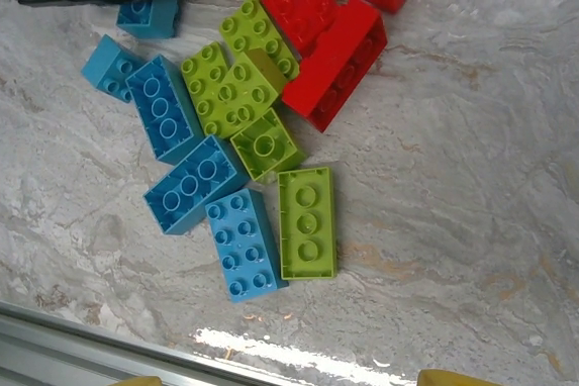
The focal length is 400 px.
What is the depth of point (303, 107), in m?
0.211
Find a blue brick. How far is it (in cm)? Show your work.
Position in the image: (246, 245)
Edges: (230, 194), (260, 295)
Apparent size = √((260 - 230)² + (295 - 194)²) = 105 px
Physical size ≈ 6.3 cm
Depth = focal length × physical size / apparent size = 400 × 6.3 / 105 = 24.0 cm
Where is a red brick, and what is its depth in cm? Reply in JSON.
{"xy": [333, 56], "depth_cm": 20.6}
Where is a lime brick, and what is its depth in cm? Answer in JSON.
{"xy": [307, 222], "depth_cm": 23.4}
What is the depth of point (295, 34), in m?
0.225
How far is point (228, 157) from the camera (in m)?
0.237
